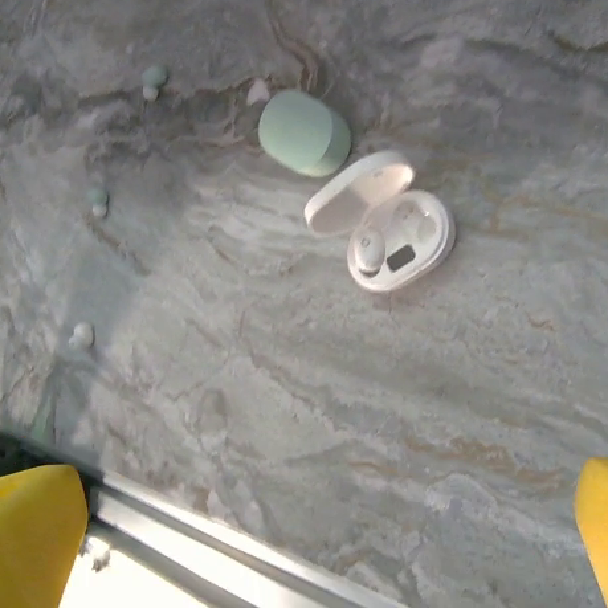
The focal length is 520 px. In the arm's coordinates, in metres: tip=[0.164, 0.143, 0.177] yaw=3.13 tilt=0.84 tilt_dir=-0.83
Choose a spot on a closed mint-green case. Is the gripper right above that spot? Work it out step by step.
Closed mint-green case: at (304, 134)
Going straight down, the gripper lands at: (561, 407)
Error right in the image: about -0.116 m
Error up in the image: about 0.148 m
Image right, in the arm's axes = (cos(yaw), sin(yaw)) = (cos(3.13), sin(3.13)) = (-1.000, 0.012)
Image up, in the arm's axes = (-sin(yaw), cos(yaw)) = (-0.012, -1.000)
Move = error right * image right + error up * image up = -0.116 * (-1.000, 0.012) + 0.148 * (-0.012, -1.000) = (0.114, -0.149) m
Goal = tip + move = (0.164, 0.143) + (0.114, -0.149) = (0.278, -0.006) m
Length of the move = sqrt(0.114^2 + (-0.149)^2) = 0.188 m
Lined up (within 0.02 m)? 0.188 >= 0.02, so no
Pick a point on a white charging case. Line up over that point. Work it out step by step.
White charging case: at (383, 231)
Going straight down, the gripper lands at: (561, 407)
Error right in the image: about -0.074 m
Error up in the image: about 0.087 m
Image right, in the arm's axes = (cos(yaw), sin(yaw)) = (cos(3.13), sin(3.13)) = (-1.000, 0.012)
Image up, in the arm's axes = (-sin(yaw), cos(yaw)) = (-0.012, -1.000)
Move = error right * image right + error up * image up = -0.074 * (-1.000, 0.012) + 0.087 * (-0.012, -1.000) = (0.073, -0.088) m
Goal = tip + move = (0.164, 0.143) + (0.073, -0.088) = (0.237, 0.055) m
Length of the move = sqrt(0.073^2 + (-0.088)^2) = 0.114 m
Lined up already (within 0.02 m)? 0.114 >= 0.02, so no
